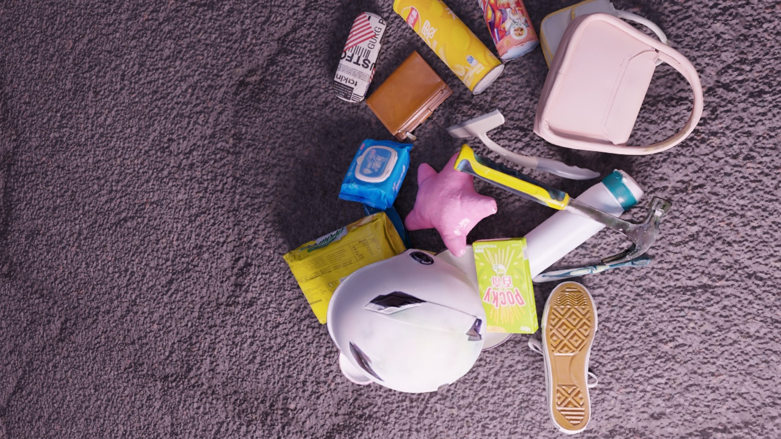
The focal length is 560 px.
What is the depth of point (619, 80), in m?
0.788
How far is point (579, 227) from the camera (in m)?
0.881
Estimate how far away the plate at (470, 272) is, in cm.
98.3
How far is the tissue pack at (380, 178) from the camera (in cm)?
98.9
